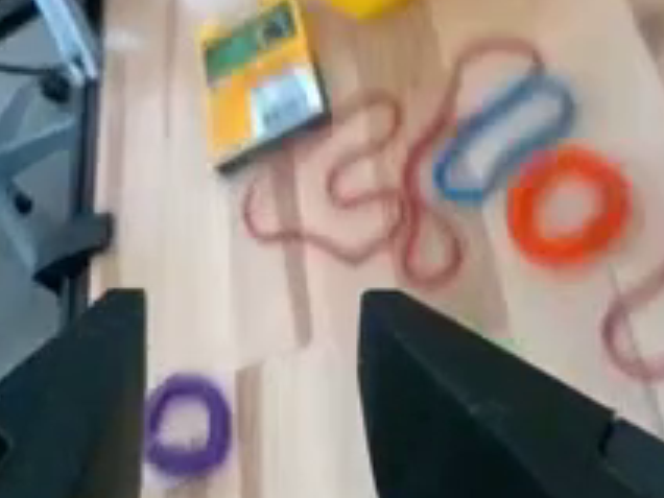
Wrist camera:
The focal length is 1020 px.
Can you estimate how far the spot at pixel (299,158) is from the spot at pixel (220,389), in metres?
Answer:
approximately 0.131 m
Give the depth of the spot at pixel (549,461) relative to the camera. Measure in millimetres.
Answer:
approximately 72 mm
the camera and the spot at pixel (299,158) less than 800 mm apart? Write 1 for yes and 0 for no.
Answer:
1
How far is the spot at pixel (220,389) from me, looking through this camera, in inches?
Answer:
approximately 19.4 in
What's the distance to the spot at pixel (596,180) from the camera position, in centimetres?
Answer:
approximately 44.4 cm
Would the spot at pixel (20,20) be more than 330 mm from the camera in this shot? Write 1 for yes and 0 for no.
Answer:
1
